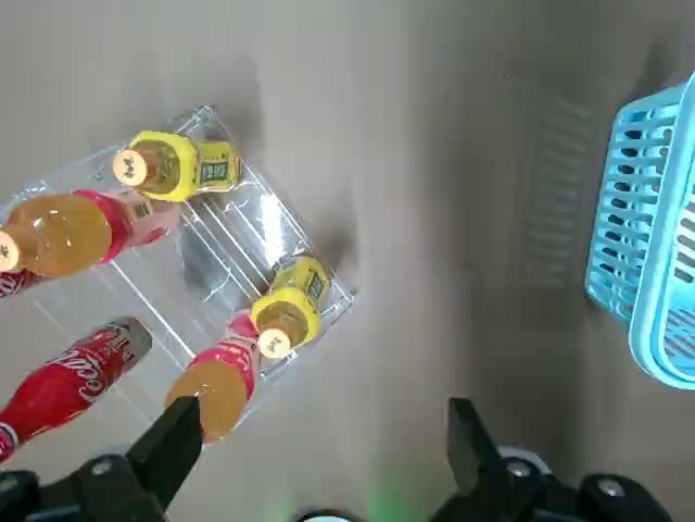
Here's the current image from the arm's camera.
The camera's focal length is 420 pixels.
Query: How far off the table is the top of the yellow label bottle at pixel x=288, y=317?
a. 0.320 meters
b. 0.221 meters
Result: b
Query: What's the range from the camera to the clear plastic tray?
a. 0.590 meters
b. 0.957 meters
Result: a
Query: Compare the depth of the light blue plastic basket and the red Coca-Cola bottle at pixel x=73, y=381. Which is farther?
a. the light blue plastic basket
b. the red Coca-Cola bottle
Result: a
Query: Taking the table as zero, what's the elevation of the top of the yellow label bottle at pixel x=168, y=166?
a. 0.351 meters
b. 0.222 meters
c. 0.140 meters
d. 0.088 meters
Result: b
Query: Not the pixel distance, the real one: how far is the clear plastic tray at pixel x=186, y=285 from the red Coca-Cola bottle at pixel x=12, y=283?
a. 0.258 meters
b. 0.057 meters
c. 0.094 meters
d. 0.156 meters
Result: a
